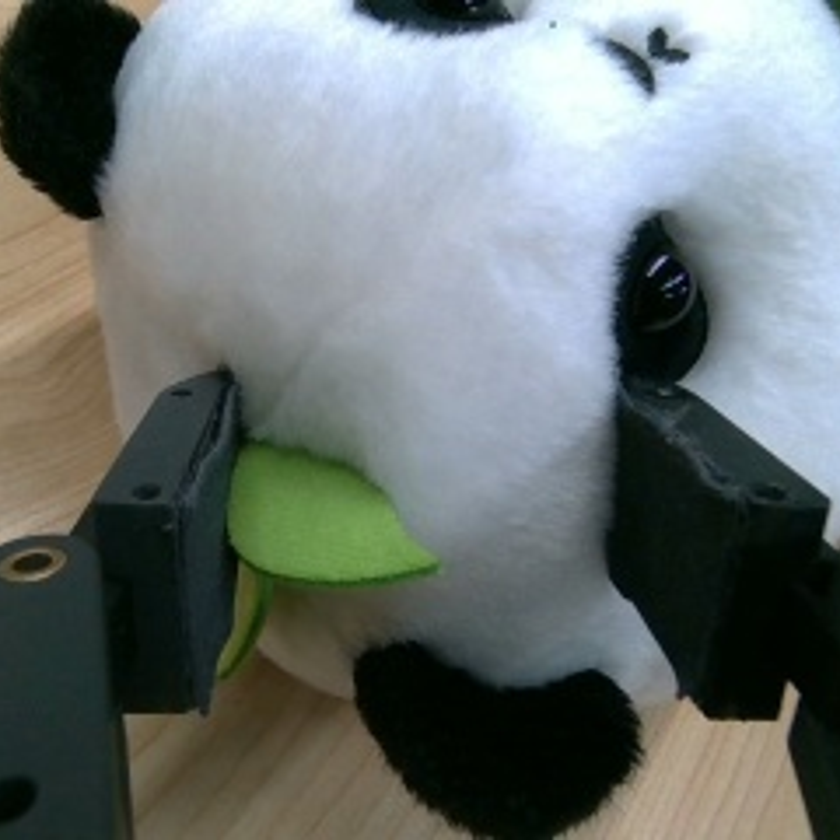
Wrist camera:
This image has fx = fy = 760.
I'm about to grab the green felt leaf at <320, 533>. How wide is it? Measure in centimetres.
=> 2.0 centimetres
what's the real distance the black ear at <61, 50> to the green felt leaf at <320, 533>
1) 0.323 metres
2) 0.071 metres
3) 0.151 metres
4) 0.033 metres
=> 2)
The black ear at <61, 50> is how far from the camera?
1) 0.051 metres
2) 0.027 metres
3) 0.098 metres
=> 3)
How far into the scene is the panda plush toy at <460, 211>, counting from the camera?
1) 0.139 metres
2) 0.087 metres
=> 2)
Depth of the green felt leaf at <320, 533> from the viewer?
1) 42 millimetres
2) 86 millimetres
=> 2)
